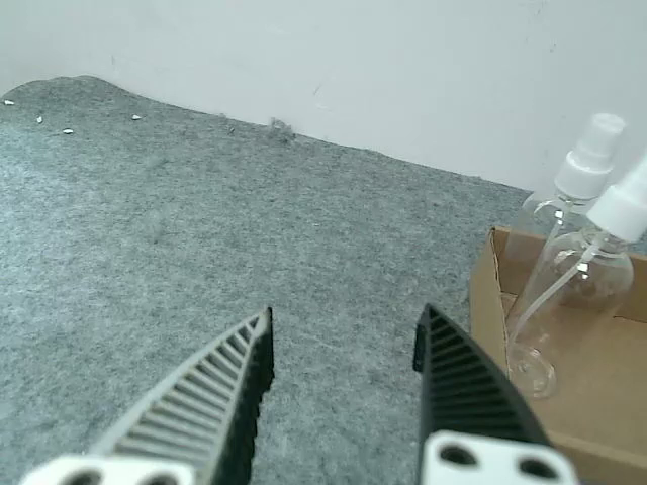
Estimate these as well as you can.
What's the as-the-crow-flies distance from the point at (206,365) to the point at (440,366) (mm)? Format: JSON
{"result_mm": 53}
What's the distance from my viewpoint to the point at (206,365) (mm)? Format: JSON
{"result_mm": 101}
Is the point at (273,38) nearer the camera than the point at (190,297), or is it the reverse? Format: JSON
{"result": "point at (190,297)"}
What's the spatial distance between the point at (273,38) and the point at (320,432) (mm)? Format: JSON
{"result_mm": 471}
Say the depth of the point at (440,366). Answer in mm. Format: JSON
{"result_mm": 104}
